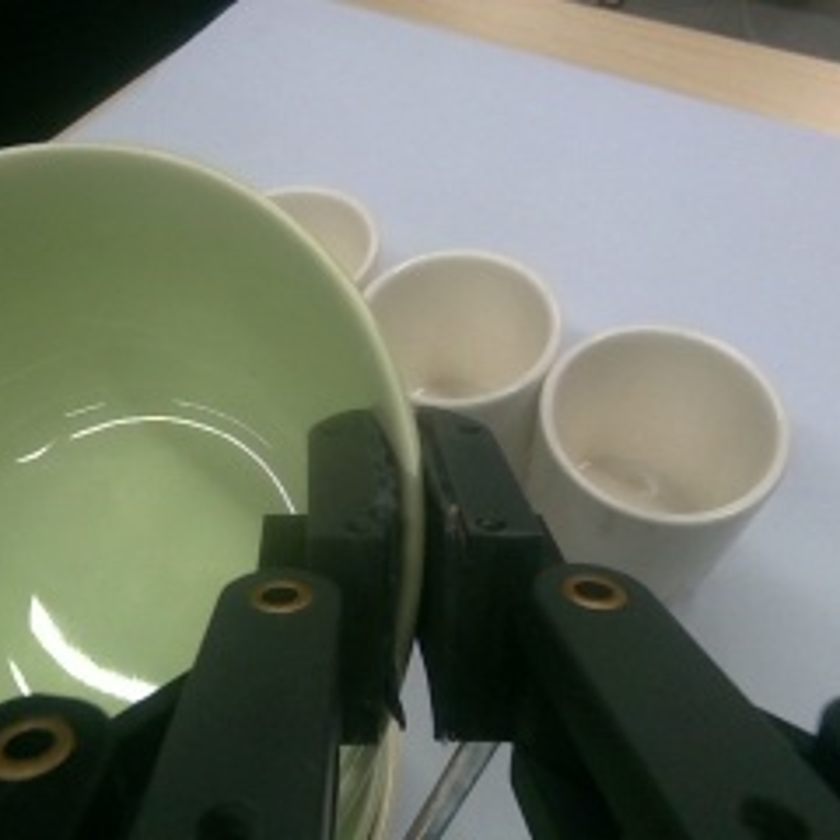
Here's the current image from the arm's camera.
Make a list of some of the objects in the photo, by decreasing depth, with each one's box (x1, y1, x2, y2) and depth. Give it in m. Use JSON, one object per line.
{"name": "white cup", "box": [266, 186, 378, 287], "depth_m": 0.271}
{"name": "white cup", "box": [364, 252, 560, 476], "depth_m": 0.255}
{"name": "white cup", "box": [528, 326, 788, 602], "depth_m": 0.240}

